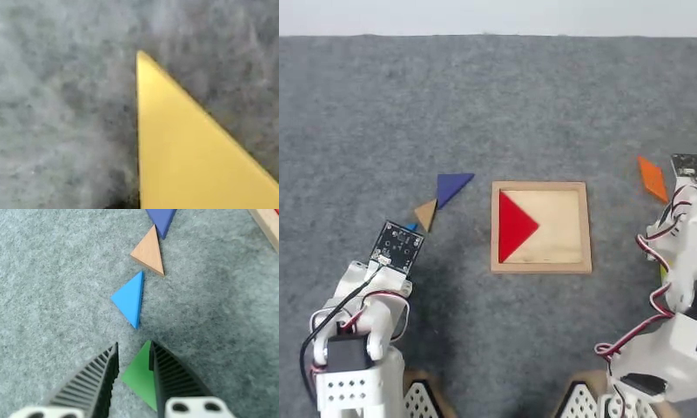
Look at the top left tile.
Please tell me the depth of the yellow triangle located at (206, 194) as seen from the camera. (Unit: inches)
4.2 in.
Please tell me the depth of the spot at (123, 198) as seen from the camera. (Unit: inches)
4.5 in.
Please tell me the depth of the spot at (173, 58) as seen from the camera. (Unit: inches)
4.1 in.
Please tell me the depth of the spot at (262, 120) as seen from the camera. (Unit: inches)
4.2 in.
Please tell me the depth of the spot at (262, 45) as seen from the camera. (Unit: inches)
4.0 in.
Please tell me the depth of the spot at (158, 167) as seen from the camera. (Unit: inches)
4.2 in.
